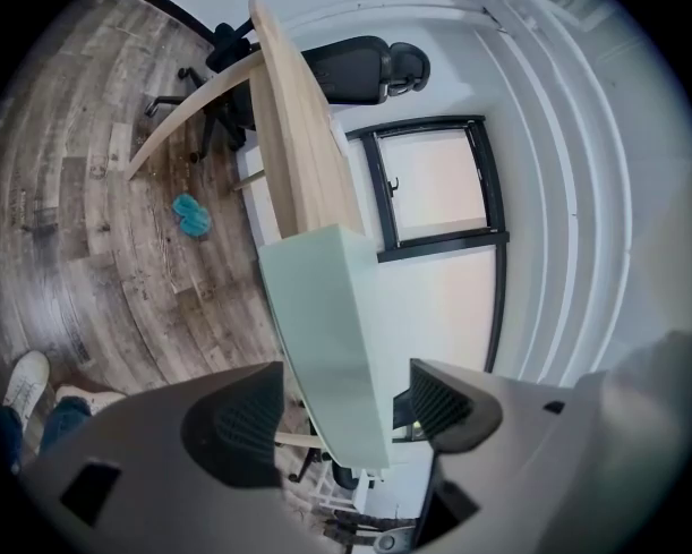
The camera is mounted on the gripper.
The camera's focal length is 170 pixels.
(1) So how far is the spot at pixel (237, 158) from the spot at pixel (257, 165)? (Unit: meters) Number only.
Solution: 0.193
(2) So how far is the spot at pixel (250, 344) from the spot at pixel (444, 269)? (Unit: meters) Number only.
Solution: 1.351
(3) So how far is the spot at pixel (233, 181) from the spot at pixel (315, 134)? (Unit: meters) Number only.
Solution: 0.955
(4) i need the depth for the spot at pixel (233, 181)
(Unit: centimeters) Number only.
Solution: 88.8
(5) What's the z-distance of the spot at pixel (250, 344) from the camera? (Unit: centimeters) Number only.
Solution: 85.9
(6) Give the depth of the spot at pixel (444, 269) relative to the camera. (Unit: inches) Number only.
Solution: 44.5
